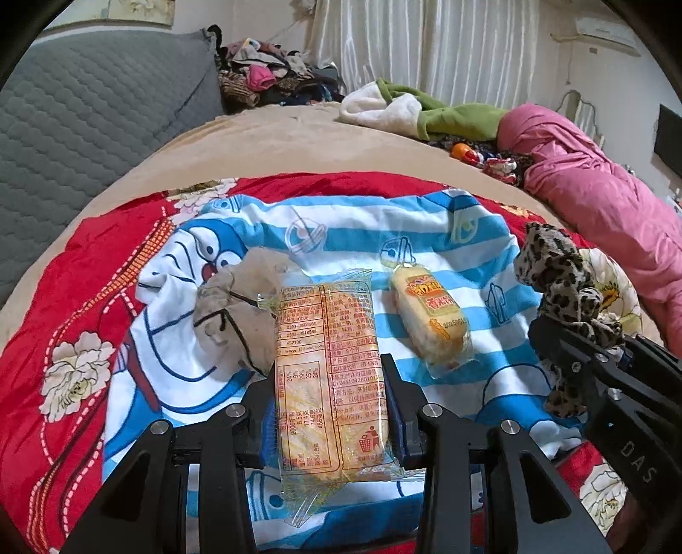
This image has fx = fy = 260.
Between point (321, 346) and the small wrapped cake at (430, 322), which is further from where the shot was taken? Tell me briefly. The small wrapped cake at (430, 322) is deeper.
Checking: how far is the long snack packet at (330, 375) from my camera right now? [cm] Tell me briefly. The camera is 8.6 centimeters from the long snack packet at (330, 375).
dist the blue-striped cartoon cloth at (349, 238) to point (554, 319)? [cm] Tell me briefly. ~17.3 centimeters
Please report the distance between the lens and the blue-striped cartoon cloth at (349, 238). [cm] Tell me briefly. The blue-striped cartoon cloth at (349, 238) sits about 22.8 centimeters away.
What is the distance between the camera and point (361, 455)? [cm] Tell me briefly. The camera is 7.1 centimeters from point (361, 455).
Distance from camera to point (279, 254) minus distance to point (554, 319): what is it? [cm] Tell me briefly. Roughly 8.0 centimeters farther from the camera.
